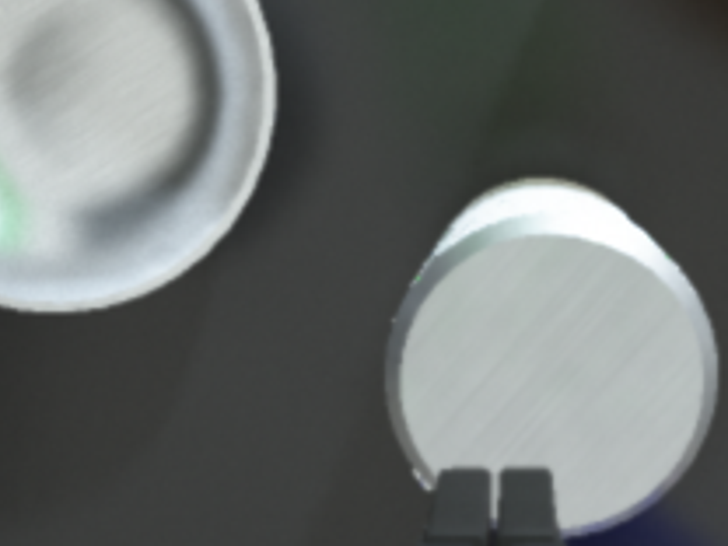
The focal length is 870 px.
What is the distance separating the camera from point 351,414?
0.314 m

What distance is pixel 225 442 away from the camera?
32.4cm

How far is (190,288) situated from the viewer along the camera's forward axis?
316mm

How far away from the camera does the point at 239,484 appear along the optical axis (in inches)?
12.82

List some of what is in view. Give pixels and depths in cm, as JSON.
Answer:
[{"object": "can", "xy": [554, 355], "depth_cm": 18.6}, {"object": "bowl", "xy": [43, 78], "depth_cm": 30.7}]

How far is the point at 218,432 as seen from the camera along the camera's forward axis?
323 mm

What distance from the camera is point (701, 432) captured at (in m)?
0.186

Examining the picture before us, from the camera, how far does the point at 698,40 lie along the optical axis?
26.9 cm

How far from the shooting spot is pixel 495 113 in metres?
0.286
